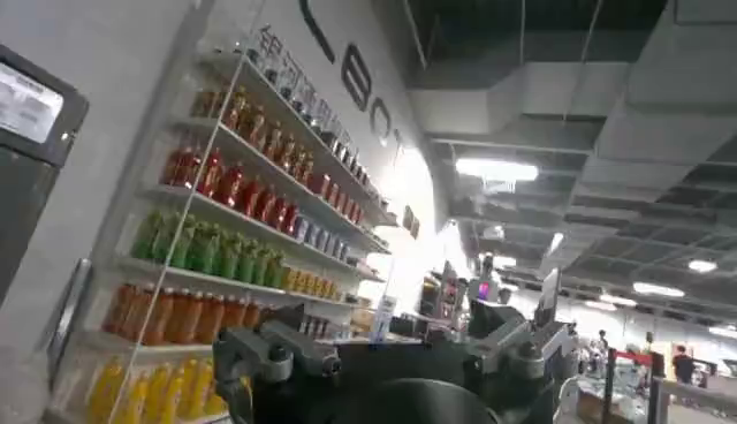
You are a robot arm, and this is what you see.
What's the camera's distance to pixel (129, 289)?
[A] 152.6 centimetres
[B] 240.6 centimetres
[A]

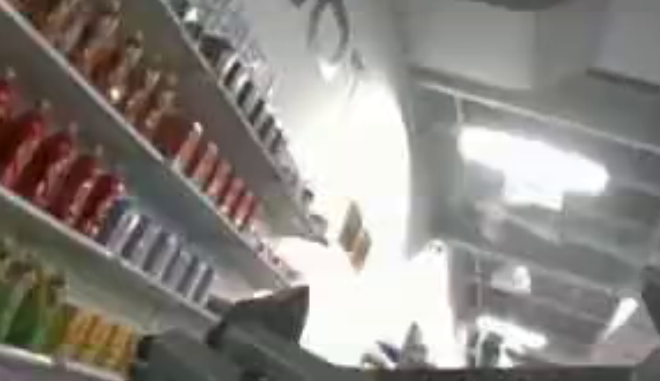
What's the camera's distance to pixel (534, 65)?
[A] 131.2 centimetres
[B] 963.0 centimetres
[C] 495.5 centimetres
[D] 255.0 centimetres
[C]

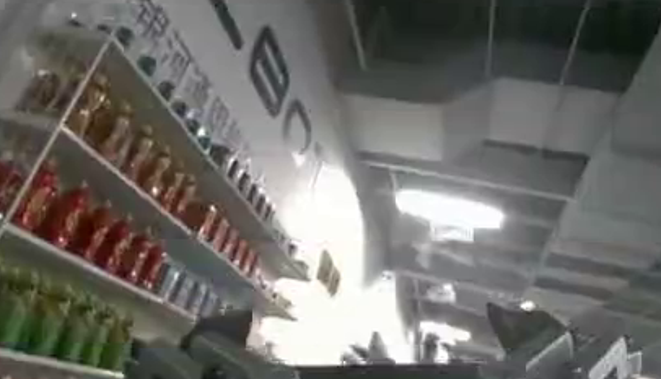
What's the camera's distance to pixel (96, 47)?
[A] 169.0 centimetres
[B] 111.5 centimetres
[A]

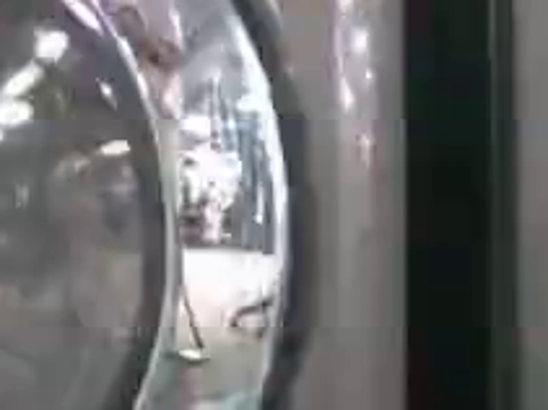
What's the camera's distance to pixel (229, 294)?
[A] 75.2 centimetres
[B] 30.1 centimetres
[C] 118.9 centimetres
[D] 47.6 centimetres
[D]

